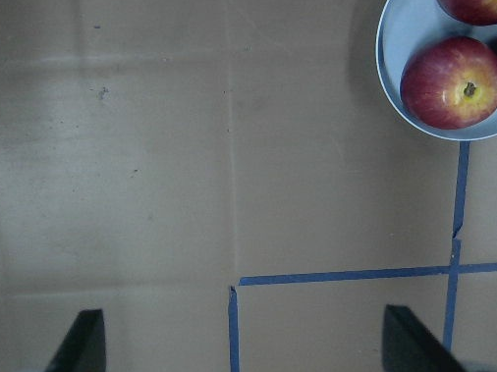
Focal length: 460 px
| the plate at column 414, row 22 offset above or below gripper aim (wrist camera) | 153 millimetres up. |
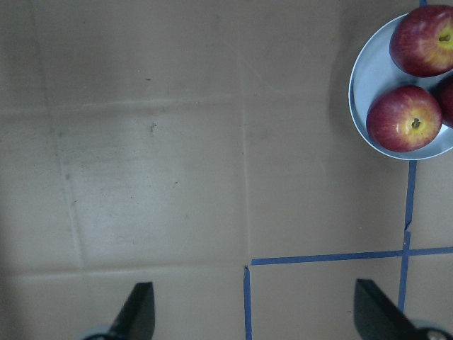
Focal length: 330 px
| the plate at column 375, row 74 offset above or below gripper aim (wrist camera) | 153 millimetres up. |
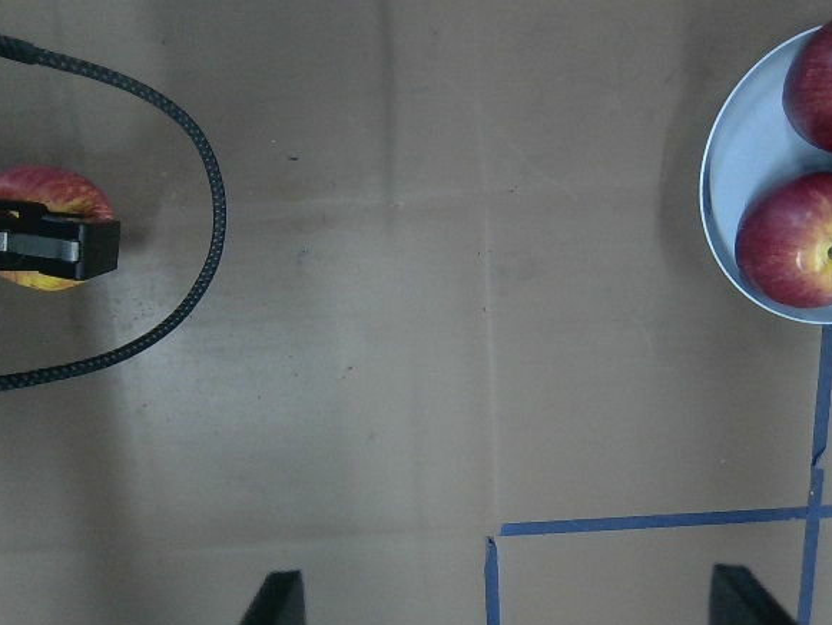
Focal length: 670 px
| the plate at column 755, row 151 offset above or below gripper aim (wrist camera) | 153 millimetres up. |
